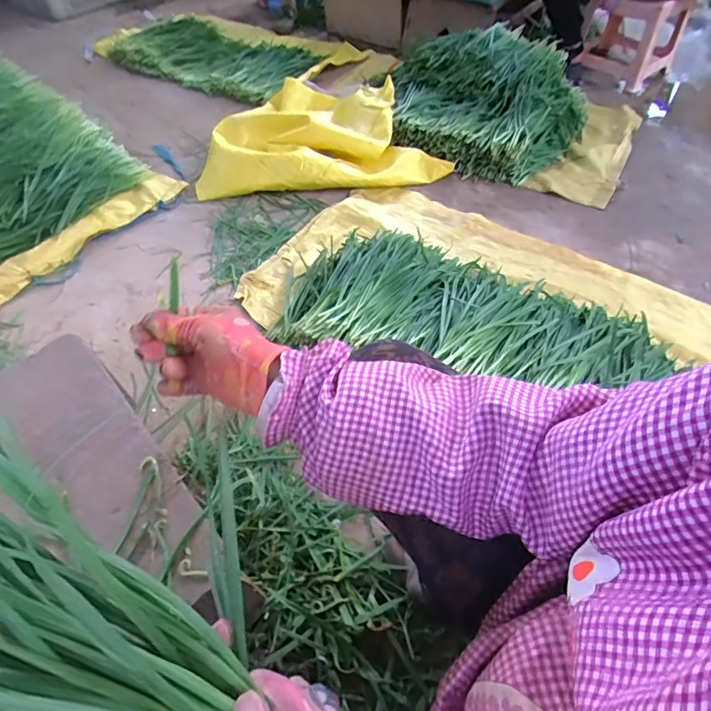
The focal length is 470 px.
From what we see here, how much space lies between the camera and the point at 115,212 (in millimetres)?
1196

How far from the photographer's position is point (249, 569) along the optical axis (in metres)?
0.650

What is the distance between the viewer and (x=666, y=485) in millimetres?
249

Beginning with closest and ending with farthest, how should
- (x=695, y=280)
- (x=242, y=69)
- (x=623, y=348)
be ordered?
(x=623, y=348) → (x=695, y=280) → (x=242, y=69)

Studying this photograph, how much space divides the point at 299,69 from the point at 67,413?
1412mm

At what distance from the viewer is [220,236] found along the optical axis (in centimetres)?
114.5

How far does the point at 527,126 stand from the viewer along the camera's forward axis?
1.297m

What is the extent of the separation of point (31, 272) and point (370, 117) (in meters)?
0.969

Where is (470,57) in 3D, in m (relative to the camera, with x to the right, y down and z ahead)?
(0.360, -0.930, 1.481)

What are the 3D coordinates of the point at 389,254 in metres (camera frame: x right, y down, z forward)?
(0.070, -0.206, 0.967)

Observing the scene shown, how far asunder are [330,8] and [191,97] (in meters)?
0.740

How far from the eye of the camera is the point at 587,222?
1.198 metres

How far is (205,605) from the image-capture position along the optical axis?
1.522 feet

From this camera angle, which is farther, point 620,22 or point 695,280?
point 620,22

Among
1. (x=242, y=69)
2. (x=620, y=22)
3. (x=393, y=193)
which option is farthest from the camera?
(x=620, y=22)

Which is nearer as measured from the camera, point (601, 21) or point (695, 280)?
point (695, 280)

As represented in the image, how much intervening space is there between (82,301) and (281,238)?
18.09 inches

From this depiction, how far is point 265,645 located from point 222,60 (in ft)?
5.713

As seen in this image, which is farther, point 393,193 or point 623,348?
point 393,193

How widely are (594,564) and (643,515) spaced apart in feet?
0.205

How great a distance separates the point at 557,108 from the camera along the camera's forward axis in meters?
1.402

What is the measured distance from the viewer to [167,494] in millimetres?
535

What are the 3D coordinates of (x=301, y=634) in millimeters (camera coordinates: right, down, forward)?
(-68, 349, 593)
